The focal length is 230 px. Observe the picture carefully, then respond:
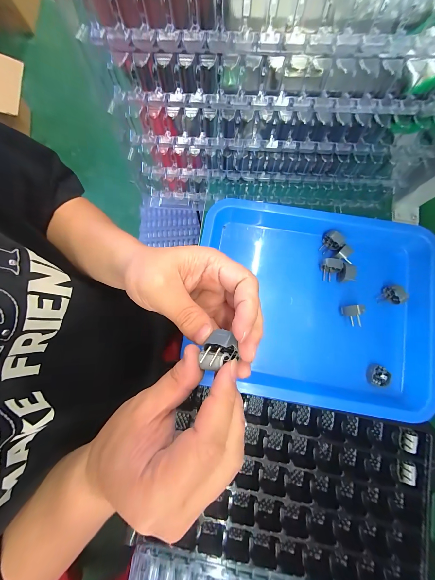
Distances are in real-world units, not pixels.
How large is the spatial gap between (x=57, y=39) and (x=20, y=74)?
0.422 metres

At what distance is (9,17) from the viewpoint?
1.175m

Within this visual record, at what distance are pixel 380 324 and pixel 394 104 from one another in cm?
26.1

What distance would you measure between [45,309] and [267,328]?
26.9 cm

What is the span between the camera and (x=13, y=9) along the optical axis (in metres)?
1.150

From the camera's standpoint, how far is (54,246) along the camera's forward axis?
261 mm

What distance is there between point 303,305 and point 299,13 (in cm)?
29.1

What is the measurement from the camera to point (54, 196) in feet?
0.920

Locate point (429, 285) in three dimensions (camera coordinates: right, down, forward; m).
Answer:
(0.305, -0.007, 0.327)

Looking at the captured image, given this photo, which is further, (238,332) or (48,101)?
(48,101)

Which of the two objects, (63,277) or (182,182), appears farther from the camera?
(182,182)

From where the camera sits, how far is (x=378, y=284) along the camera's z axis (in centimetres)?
33.4

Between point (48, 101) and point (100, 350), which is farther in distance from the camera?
point (48, 101)

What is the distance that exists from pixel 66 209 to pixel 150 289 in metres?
0.204

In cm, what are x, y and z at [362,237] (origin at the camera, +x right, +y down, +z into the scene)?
(21.0, -7.6, 32.8)

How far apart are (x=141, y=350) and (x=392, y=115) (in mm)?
383

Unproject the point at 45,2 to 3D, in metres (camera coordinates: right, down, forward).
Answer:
(-0.844, -1.412, 1.114)

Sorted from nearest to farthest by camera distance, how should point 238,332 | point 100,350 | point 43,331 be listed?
1. point 238,332
2. point 43,331
3. point 100,350

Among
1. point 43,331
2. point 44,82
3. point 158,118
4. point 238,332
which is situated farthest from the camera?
point 44,82

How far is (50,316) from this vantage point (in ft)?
0.732

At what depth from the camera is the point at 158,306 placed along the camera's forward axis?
0.571ft

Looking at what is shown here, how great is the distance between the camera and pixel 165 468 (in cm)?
12.0

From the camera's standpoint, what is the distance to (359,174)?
11.64 inches
